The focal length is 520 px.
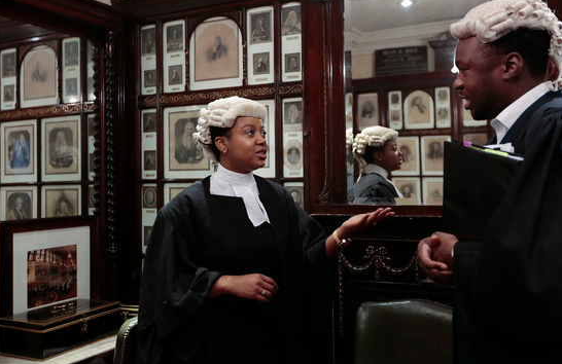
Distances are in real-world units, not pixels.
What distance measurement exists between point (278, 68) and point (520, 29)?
207 centimetres

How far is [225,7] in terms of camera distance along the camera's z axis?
3.52m

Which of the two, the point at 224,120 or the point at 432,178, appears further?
the point at 432,178

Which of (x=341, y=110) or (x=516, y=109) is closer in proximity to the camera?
(x=516, y=109)

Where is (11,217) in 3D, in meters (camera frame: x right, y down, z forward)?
(-1.69, 0.22, 3.25)

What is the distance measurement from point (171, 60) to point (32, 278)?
173 cm

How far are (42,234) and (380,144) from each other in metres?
2.24

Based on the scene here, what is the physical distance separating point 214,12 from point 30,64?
1270 millimetres

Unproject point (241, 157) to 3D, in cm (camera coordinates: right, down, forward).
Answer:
(-18, -11, 235)

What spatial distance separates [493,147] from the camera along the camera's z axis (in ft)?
4.76

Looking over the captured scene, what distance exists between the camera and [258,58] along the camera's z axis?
346 centimetres

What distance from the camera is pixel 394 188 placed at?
3197 mm

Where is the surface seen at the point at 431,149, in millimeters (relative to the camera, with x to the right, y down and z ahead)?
(953, -205, 3276)

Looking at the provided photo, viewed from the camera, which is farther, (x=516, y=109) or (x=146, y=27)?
(x=146, y=27)

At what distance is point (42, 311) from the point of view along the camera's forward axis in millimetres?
3241

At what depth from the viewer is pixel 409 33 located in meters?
3.27

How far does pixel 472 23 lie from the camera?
4.96 feet

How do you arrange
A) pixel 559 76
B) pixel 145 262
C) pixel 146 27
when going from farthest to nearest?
pixel 146 27 → pixel 145 262 → pixel 559 76

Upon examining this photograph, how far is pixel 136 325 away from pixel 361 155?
5.64 ft

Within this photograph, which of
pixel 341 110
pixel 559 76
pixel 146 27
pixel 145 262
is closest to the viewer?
pixel 559 76

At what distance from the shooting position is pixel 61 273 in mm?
3445

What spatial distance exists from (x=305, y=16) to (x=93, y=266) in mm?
2250

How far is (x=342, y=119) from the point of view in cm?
315
